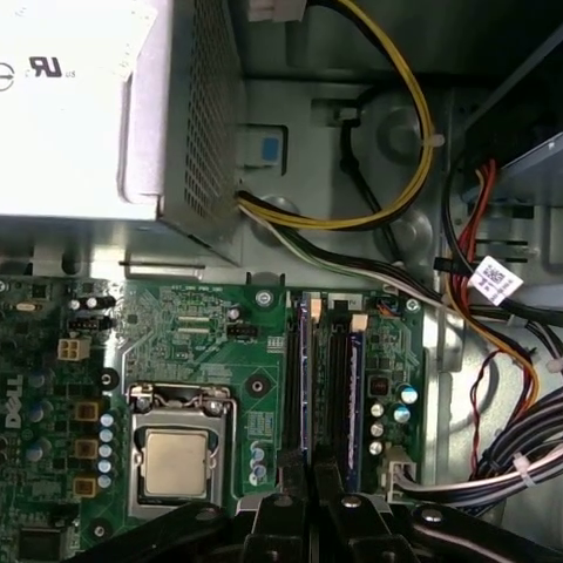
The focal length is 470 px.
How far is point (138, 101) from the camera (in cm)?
8.9
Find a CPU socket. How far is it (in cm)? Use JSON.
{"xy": [183, 425], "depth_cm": 22.2}
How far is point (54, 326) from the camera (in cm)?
23.0
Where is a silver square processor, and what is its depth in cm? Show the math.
Position in the image: (176, 454)
Endpoints: (174, 496), (176, 429)
Size in the image = sqrt((176 - 174)^2 + (496 - 429)^2) = 67 px
True size ≈ 3.2 cm
Distance from the camera = focal length * true size / size in the image = 470 * 3.2 / 67 = 22.4 cm
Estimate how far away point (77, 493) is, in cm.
22.2
